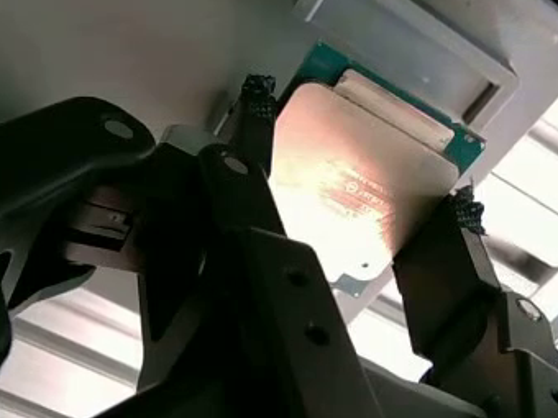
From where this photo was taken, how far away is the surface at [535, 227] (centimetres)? Roughly 20.6cm.
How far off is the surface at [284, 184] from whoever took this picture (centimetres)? Roughly 14.3cm.
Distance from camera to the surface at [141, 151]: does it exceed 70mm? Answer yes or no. Yes.
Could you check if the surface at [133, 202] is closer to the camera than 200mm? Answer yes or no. Yes.
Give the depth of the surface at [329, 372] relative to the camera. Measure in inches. Roughly 2.9in.
